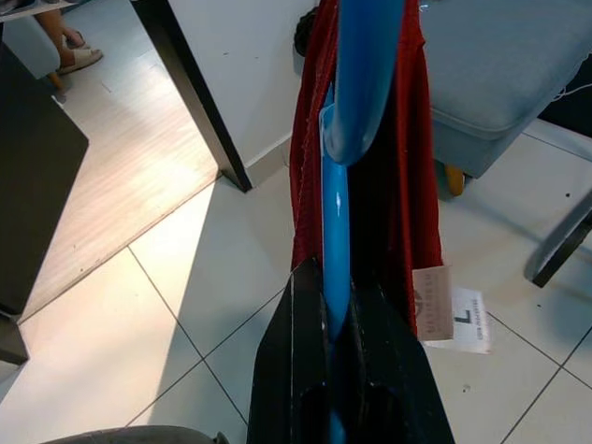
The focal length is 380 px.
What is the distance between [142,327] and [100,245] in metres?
0.36

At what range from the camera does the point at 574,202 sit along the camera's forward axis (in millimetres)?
951

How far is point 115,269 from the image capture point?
3.762 feet

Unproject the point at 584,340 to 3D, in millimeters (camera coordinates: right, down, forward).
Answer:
(607, 250, 789)

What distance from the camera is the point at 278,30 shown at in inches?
37.48

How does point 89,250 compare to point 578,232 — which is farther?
point 89,250

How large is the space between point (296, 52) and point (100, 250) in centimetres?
86.1

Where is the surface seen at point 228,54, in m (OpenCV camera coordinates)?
(-0.165, -0.412, 0.911)

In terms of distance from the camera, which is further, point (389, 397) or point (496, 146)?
point (496, 146)

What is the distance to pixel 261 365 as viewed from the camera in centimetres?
7.0

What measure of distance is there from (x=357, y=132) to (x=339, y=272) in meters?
0.03

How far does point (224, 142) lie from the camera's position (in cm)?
105.7

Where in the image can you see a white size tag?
(455, 320)

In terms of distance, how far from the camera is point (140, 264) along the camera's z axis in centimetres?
113.7

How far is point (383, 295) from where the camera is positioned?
0.263ft

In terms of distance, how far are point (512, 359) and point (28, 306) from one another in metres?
1.31

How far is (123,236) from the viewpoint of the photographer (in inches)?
47.89

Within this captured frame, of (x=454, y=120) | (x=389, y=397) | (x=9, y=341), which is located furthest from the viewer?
(x=9, y=341)
